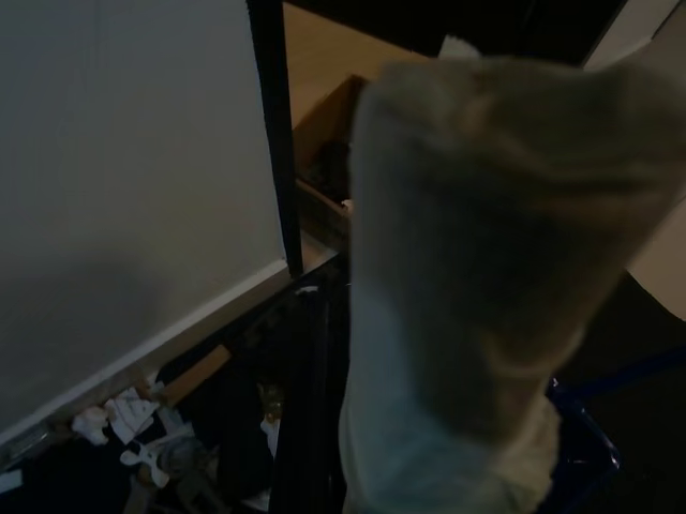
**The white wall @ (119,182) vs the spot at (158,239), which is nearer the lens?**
That would be the white wall @ (119,182).

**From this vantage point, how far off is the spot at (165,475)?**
Close to 71.8 cm.

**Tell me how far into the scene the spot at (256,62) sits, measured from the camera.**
Approximately 42.8 cm.

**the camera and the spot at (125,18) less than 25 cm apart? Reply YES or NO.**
NO

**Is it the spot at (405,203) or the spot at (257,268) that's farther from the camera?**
The spot at (257,268) is the more distant one.

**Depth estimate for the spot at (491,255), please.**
About 6.3 cm from the camera.

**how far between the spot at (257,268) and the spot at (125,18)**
About 50.3 cm apart.

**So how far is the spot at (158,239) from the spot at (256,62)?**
Around 25.3 cm.

